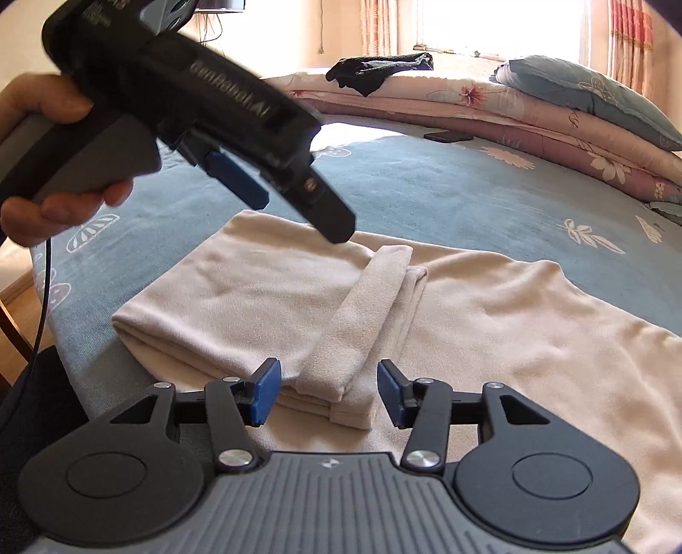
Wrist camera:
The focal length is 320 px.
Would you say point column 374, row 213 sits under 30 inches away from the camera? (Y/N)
Y
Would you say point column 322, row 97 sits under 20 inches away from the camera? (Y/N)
N
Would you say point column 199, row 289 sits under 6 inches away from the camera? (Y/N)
N
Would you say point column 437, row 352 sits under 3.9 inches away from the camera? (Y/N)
N
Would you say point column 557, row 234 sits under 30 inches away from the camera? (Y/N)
Y
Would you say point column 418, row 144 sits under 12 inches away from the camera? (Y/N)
N
